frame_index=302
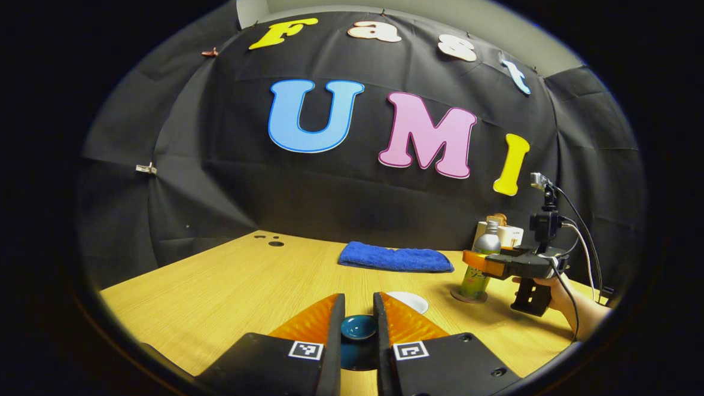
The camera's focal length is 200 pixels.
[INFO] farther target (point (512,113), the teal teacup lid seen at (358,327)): point (512,113)
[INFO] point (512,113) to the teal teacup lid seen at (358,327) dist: 110 cm
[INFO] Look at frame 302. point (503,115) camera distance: 62 cm
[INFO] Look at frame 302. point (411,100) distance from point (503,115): 49 cm
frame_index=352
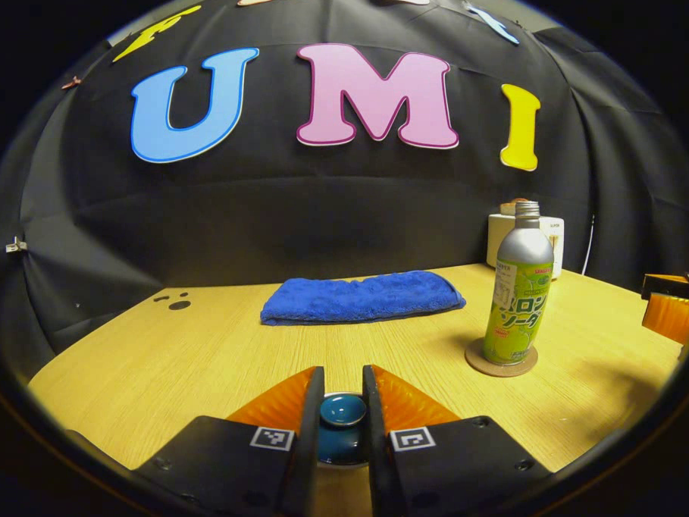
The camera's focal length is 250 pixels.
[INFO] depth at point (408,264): 61 cm
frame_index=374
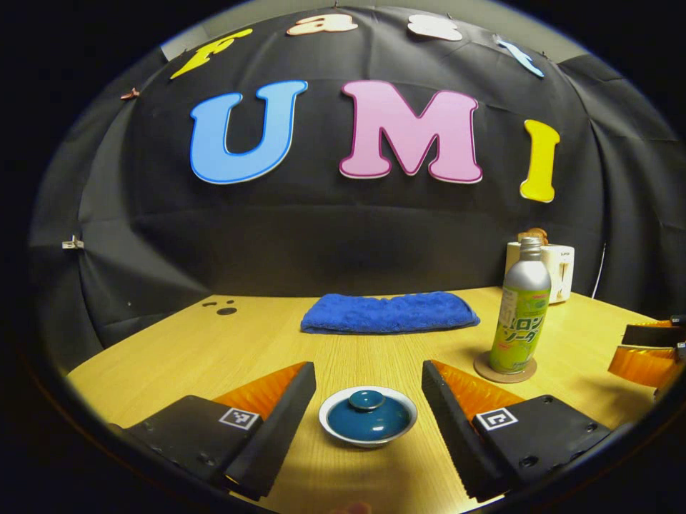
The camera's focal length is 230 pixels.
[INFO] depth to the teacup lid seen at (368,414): 13 cm
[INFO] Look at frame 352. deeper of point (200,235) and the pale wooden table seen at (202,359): point (200,235)
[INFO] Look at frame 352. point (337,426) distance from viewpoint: 9 cm
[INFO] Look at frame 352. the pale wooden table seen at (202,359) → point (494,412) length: 35 cm
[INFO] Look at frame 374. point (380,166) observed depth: 52 cm
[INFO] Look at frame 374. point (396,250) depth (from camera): 58 cm
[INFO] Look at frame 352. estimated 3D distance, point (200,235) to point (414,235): 51 cm
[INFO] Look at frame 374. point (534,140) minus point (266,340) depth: 6 cm
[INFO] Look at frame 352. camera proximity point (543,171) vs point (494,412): point (494,412)
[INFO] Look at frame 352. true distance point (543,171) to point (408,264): 59 cm
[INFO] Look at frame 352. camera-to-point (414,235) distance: 58 cm
